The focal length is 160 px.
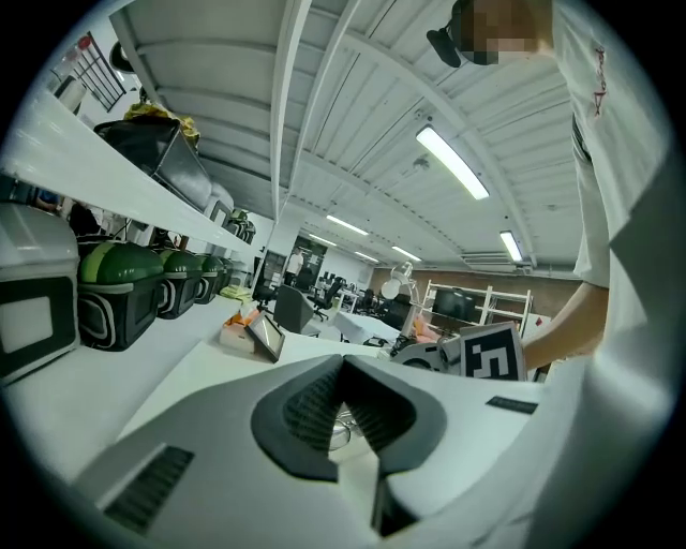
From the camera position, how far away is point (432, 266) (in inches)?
184.76

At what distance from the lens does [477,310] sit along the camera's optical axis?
3378mm

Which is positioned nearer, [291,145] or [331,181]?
[291,145]

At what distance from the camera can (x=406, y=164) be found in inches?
78.71

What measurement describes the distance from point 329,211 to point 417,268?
10.885ft

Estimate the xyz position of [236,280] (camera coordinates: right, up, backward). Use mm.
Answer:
(-915, -69, -1256)

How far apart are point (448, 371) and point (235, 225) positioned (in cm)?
123.0

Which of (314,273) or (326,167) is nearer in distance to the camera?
(326,167)

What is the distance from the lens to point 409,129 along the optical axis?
1.421 m

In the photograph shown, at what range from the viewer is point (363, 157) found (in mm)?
2135

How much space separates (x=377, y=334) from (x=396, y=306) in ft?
5.066

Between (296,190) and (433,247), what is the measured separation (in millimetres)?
4094

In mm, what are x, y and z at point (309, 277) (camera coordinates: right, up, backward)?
(-906, -132, -4405)

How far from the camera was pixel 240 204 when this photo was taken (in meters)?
1.346

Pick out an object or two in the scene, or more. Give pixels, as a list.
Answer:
- glasses [340,432]

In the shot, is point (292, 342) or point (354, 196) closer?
point (292, 342)

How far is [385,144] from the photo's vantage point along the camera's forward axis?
5.829 ft

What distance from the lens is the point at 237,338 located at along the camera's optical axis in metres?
0.321
